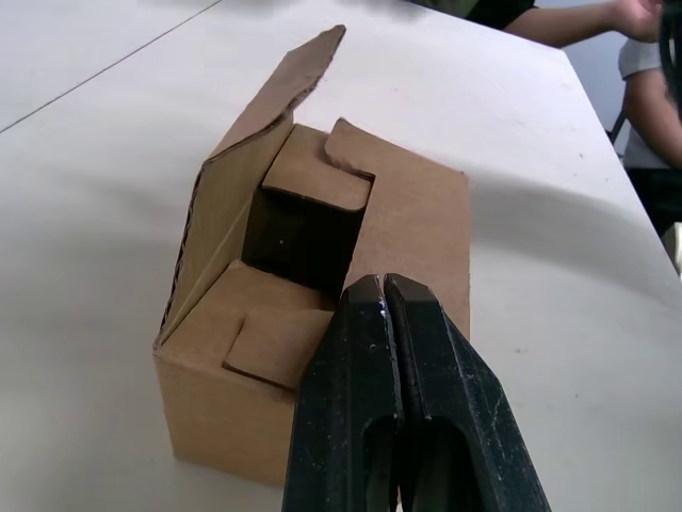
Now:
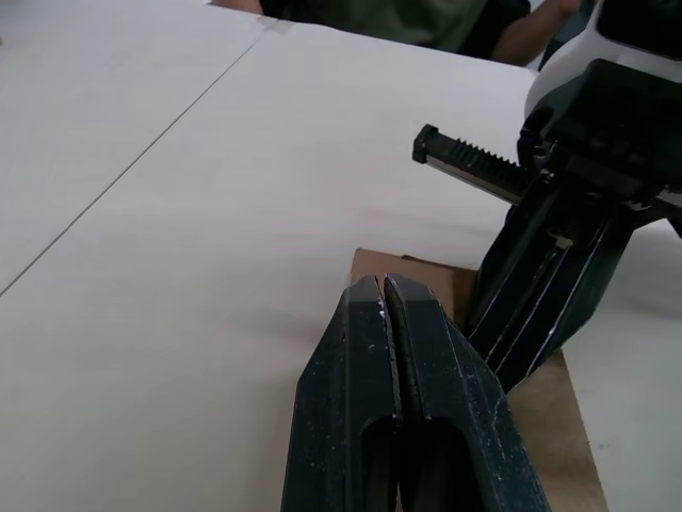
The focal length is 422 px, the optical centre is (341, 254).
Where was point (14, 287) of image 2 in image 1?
out of view
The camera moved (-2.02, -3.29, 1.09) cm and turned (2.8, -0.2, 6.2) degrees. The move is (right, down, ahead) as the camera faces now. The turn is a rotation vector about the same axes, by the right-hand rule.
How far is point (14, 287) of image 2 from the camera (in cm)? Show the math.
In image 1: out of view, so can't triangulate
Depth by eye ≈ 20.2 cm
